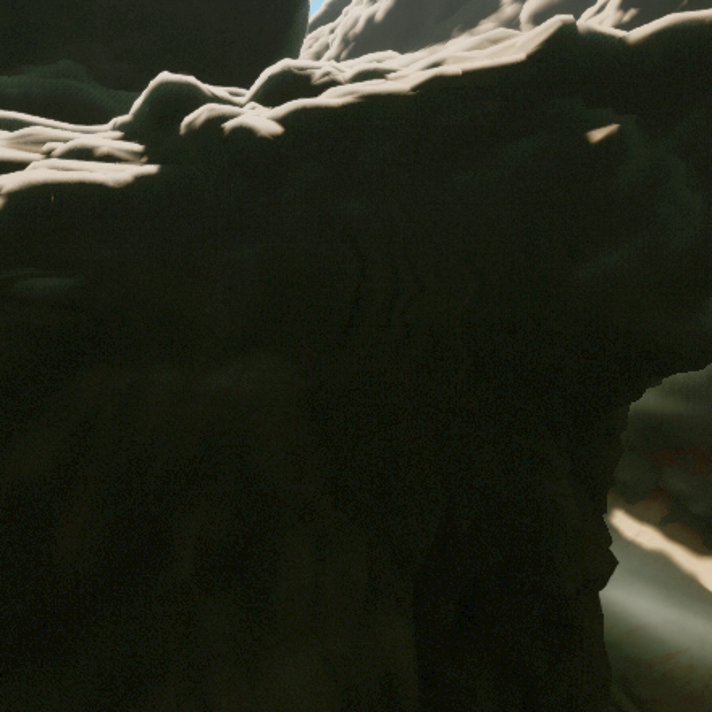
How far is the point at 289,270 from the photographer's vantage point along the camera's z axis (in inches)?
449

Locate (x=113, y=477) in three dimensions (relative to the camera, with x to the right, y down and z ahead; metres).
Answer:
(-3.58, 1.76, 8.44)

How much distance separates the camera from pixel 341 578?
344 inches

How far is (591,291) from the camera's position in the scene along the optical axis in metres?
9.81

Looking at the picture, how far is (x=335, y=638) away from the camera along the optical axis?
8.10 metres

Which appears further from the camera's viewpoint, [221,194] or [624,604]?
[624,604]

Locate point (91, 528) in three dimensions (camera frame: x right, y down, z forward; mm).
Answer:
(-3646, 2357, 7963)

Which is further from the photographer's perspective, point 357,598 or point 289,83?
point 289,83

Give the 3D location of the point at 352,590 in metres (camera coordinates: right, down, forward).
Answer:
(0.00, 3.67, 8.68)

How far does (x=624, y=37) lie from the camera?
9.22 m

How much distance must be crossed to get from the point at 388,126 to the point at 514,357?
514cm

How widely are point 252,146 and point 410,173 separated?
126 inches

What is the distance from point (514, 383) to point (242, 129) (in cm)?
708

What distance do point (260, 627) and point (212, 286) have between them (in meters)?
5.97

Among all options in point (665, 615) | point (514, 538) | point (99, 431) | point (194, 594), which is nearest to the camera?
point (194, 594)

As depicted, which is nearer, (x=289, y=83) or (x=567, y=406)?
(x=567, y=406)

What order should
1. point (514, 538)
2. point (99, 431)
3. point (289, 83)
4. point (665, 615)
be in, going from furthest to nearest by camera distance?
point (665, 615)
point (289, 83)
point (514, 538)
point (99, 431)

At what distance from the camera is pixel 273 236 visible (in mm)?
10722

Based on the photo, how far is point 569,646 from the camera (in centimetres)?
1005

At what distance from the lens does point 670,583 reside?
68.5 feet

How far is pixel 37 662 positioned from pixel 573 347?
31.7 ft

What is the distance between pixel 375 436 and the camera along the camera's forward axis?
403 inches

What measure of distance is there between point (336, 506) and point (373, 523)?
2.43 feet
